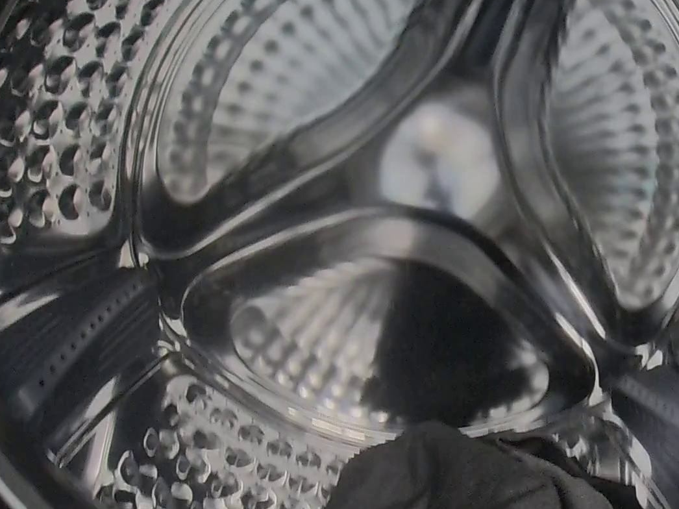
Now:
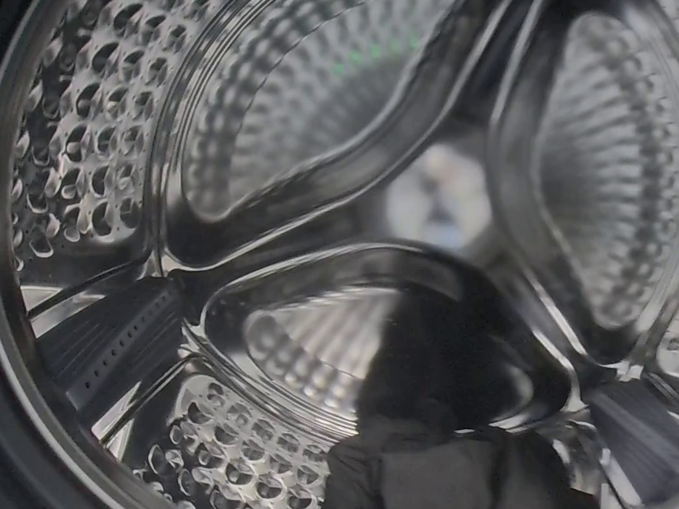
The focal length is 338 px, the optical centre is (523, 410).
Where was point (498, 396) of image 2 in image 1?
[511, 387]
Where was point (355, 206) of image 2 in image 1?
[343, 175]
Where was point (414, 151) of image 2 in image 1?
[404, 109]
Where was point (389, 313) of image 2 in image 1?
[387, 296]
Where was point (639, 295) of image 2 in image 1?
[659, 271]
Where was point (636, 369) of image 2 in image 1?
[658, 353]
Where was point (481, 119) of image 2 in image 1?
[483, 75]
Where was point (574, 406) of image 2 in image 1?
[596, 397]
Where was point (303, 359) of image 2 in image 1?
[296, 355]
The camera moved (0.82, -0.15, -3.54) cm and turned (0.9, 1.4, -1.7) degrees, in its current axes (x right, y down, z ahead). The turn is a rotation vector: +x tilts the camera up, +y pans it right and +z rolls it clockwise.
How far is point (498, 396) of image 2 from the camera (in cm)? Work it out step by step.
In image 1: (511, 387)
Lens distortion: small
With the camera's turn undone = (511, 387) rotated by (-0.9, -1.4, 1.7) degrees = (503, 392)
Parallax in x = 503 − 498 = 5 px, too small to triangulate
Estimated depth ≈ 35.7 cm
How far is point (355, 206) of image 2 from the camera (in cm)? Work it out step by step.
In image 1: (343, 175)
Lens distortion: too large to triangulate
Estimated depth ≈ 20.1 cm
